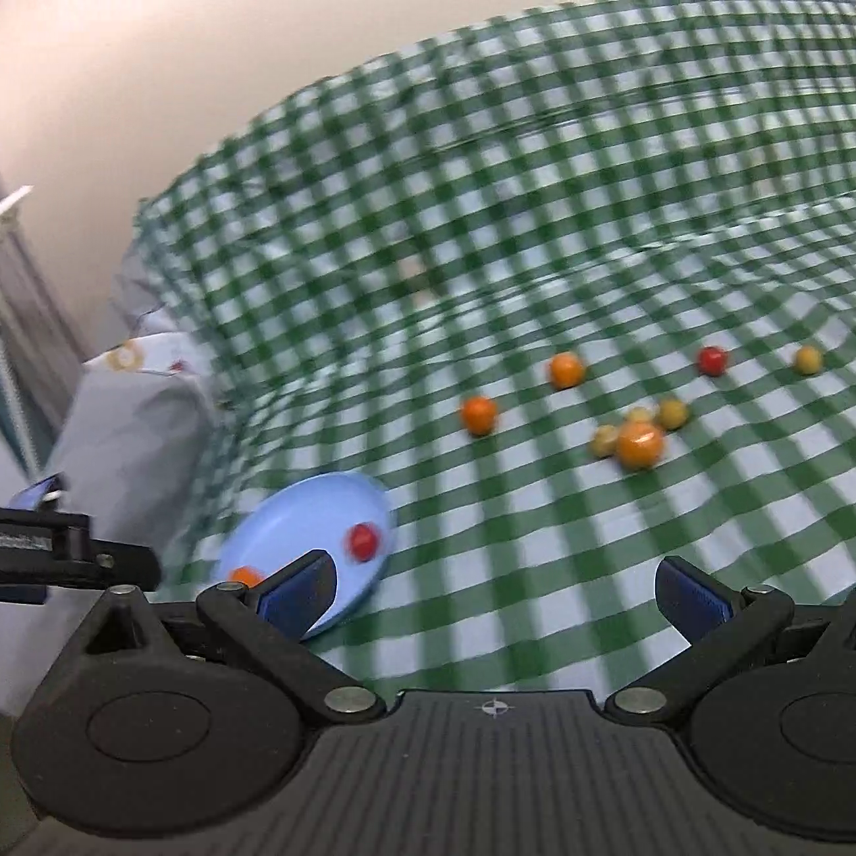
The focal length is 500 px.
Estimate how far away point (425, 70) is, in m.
0.57
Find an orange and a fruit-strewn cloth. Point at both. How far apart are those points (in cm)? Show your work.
Orange: pixel (641, 441), depth ≈ 37.3 cm
Fruit-strewn cloth: pixel (630, 186), depth ≈ 66.2 cm
Gap across the image ≈ 39.9 cm
Depth gap = 66.2 - 37.3 = 28.9 cm
Total distance = √(gap across the image² + depth gap²) = √(39.9² + 28.9²) = 49.3 cm
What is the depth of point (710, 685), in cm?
5.9
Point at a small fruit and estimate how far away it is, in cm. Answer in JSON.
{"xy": [564, 369], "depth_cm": 49.1}
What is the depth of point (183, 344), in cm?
65.7
